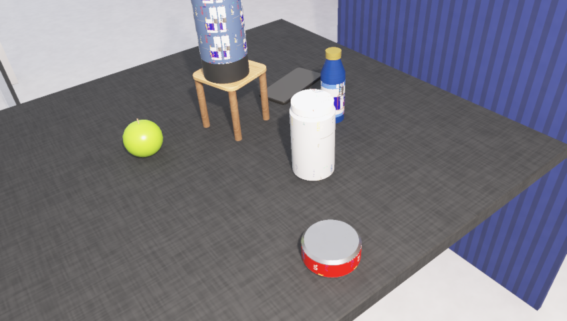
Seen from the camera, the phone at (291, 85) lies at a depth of 1.063m.
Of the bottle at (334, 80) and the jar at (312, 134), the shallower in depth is the jar.
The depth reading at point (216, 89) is 1.081m.
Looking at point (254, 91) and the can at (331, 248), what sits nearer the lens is the can at (331, 248).
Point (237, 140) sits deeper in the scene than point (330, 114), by 0.179m.
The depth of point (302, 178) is 0.797m.
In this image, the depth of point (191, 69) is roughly 1.176m.
